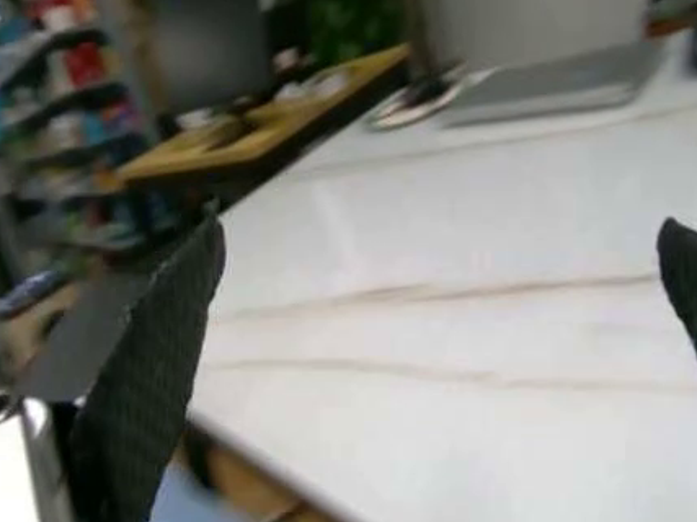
How far back from the lens is the surface at 647,235 (centimetres)? Reply in plain English.
The depth is 41 cm.

How far back from the lens is the surface at 304,100 (centimetres)? Reply in plain English.
The depth is 179 cm.

How far back from the lens is the surface at 632,5 (centimetres)? Reply in plain English.
The depth is 226 cm.

How far back from the lens is the surface at 88,115 (centimetres)? Reply in plain English.
The depth is 318 cm.

How far back from the lens is the surface at 392,173 (centimetres)? Reply in plain English.
The depth is 78 cm.

